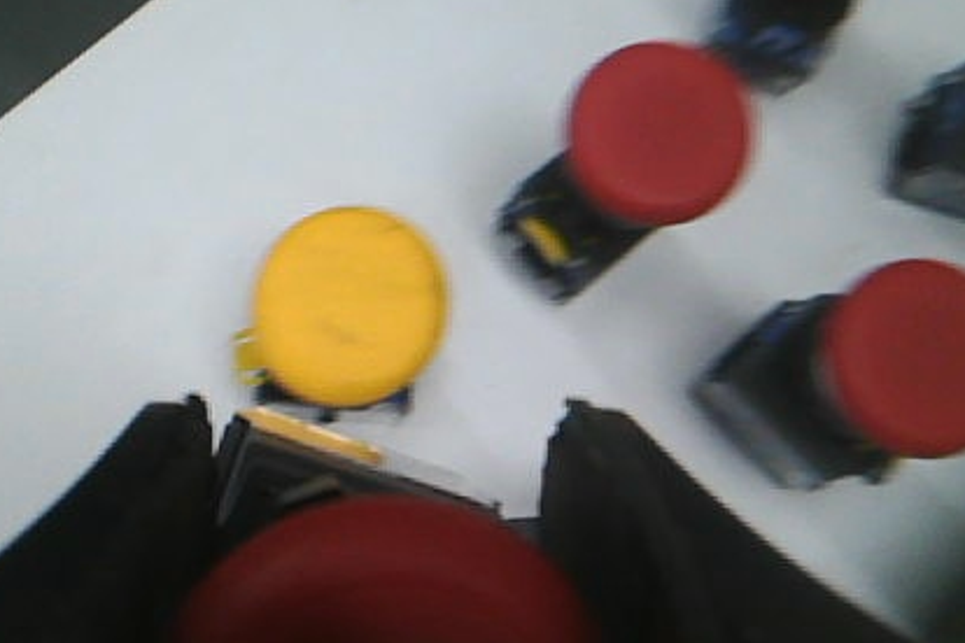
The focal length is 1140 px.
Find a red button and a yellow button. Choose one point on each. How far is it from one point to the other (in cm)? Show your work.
Red button: pixel (660, 115), depth: about 22.6 cm
Yellow button: pixel (348, 297), depth: about 21.5 cm
Offset across the image: about 7.1 cm
Depth offset = 22.6 - 21.5 = 1.1 cm
Straight-line distance = sqrt(offset across the image^2 + depth offset^2) = sqrt(7.1^2 + 1.1^2) = 7.2 cm
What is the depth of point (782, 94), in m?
0.31
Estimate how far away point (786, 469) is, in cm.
27.1
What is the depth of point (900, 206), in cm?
30.6
